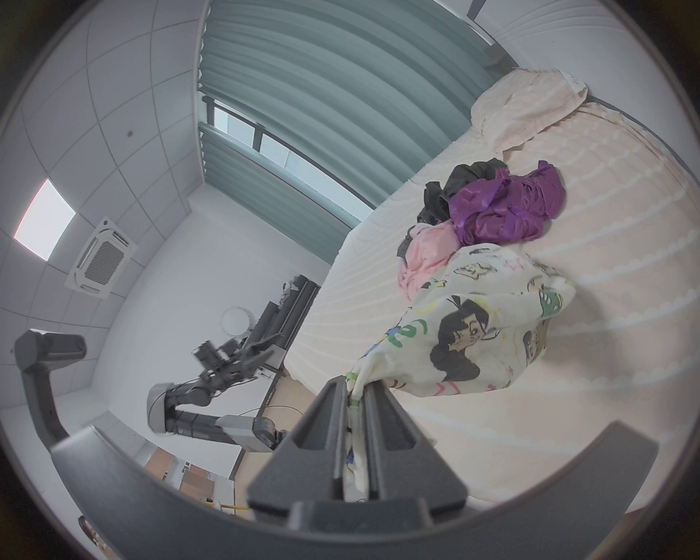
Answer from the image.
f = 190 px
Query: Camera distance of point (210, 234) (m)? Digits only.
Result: 2.81
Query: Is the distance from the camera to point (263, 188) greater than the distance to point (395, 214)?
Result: yes
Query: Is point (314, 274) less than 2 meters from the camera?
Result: no
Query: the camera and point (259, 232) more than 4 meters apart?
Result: no
